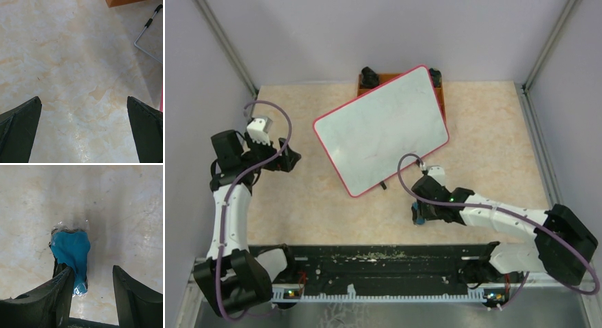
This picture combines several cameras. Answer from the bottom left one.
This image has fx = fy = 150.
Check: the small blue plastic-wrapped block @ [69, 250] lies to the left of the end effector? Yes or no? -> yes
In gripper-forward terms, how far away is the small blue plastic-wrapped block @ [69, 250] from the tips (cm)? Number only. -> 0.8
